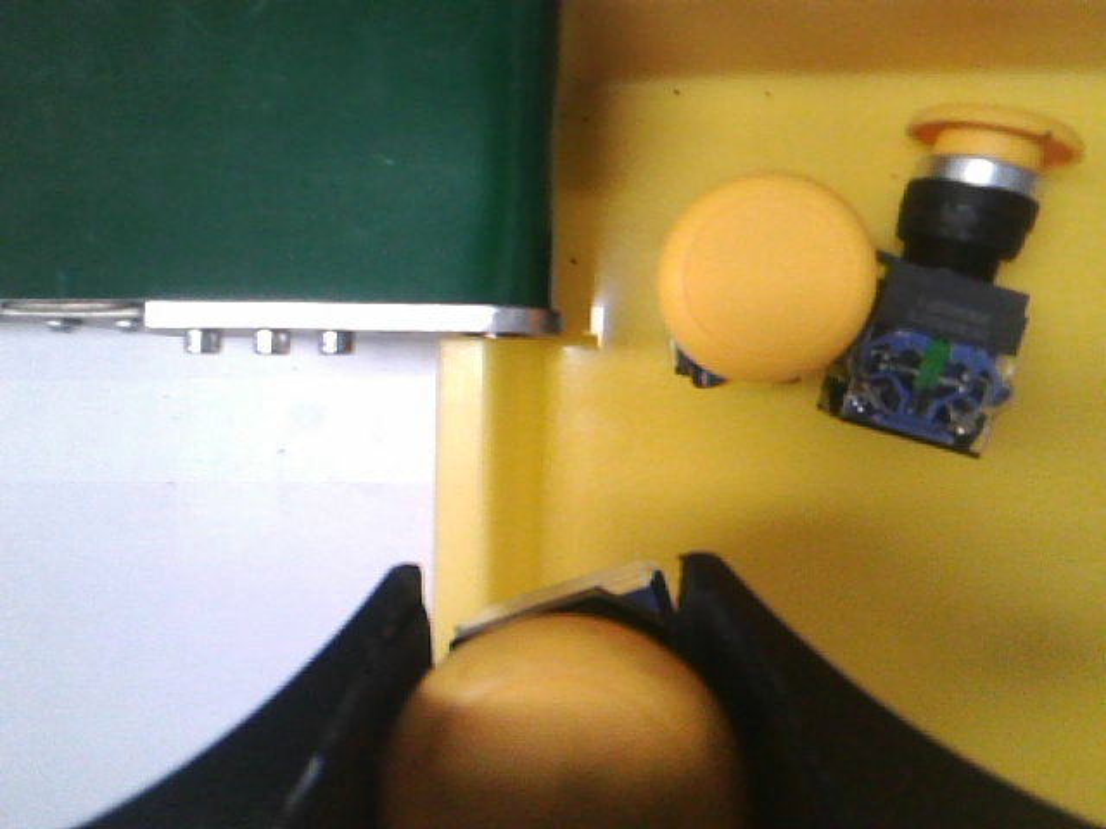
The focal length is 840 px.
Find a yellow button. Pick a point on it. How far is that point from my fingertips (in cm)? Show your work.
Where the fingertips would meet: pixel (564, 625), depth ≈ 11.7 cm
Yellow button: pixel (769, 268), depth ≈ 14.7 cm
Ahead = object depth - fingertip depth = 14.7 - 11.7 = 3.0 cm
Right of the fingertips ≈ 3.6 cm
Down from the fingertips ≈ -5.4 cm
Total distance = √(ahead² + right² + down²) = √(3.0² + 3.6² + (-5.4)²) = 7.1 cm
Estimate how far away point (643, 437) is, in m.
0.226
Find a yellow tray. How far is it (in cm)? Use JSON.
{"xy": [942, 574], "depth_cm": 22.0}
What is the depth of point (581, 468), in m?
0.228
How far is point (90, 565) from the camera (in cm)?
24.6
